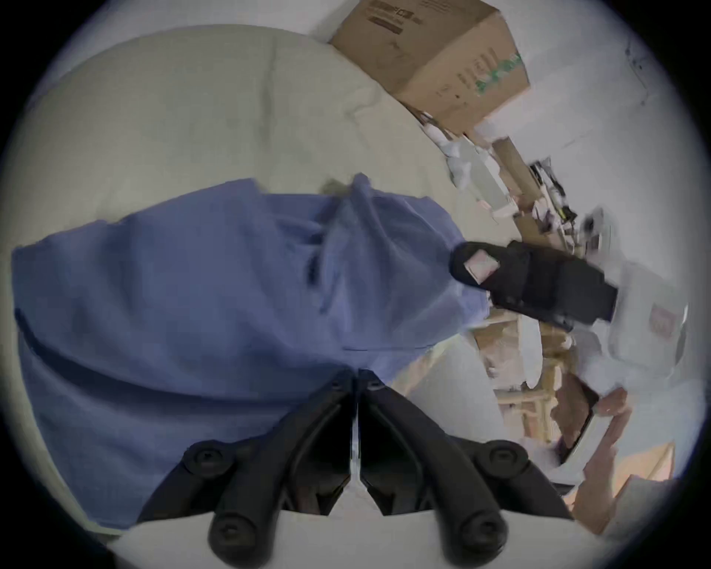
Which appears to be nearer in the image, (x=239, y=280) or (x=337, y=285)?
(x=239, y=280)

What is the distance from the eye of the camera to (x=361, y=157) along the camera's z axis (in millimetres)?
234

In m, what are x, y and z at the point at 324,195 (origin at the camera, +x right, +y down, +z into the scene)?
(-0.029, -0.083, 0.180)

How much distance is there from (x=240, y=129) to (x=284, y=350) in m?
0.207

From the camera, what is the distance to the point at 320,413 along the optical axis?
0.220 ft

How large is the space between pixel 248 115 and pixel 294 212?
14.7cm

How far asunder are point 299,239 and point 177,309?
0.093 meters

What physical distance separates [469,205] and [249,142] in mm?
442

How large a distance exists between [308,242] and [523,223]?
138.8 cm

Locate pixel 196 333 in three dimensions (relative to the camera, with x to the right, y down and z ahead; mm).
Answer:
(-82, 25, 87)

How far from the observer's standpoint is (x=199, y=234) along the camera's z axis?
0.098 meters

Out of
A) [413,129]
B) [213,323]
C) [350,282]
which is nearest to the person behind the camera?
[213,323]

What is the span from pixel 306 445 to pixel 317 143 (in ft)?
0.846

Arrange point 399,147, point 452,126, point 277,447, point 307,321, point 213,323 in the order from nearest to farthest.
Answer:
1. point 277,447
2. point 213,323
3. point 307,321
4. point 399,147
5. point 452,126

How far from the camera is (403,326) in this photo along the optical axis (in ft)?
0.486

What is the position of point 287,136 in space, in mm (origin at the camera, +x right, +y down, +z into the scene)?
(-72, -158, 179)

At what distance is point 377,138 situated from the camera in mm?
280

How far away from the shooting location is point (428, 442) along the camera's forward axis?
0.162 feet

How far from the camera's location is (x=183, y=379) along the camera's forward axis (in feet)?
0.250

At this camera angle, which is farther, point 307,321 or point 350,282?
point 350,282

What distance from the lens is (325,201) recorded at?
0.167 m

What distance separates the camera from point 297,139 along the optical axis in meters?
0.185

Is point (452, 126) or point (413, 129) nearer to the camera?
point (413, 129)
